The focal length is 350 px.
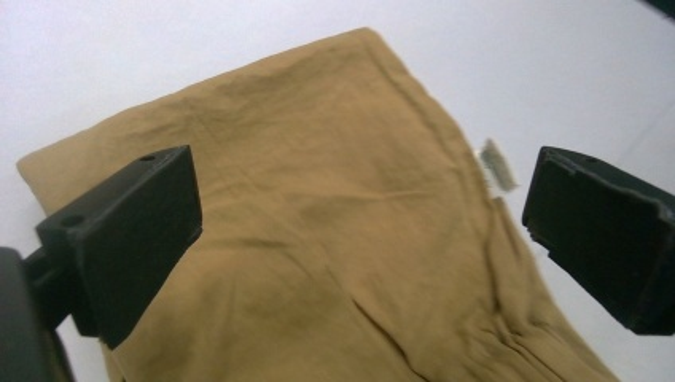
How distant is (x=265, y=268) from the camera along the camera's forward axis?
4.98 inches

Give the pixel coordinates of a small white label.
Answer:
[497,163]

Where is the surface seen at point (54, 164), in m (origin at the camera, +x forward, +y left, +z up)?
(0.129, 0.106, 0.010)

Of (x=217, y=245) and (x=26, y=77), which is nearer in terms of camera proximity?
(x=217, y=245)

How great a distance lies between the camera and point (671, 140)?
0.768 feet

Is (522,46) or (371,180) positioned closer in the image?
(371,180)

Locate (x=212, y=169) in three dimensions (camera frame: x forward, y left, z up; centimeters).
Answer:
(15.0, 5.4, 0.9)

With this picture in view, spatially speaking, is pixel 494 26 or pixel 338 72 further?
pixel 494 26

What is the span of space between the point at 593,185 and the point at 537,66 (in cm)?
22.3

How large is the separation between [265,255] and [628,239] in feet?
0.346

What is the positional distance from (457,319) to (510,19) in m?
0.247

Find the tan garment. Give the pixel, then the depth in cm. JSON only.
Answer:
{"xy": [319, 239], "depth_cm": 14.1}

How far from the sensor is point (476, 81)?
23.0 cm

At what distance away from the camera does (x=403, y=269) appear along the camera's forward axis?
137 mm

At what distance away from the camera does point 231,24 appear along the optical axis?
0.217 m

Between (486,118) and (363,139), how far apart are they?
0.096 meters

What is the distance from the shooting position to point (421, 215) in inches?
5.85

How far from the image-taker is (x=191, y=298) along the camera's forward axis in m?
0.120

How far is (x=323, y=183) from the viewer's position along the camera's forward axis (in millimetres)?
156
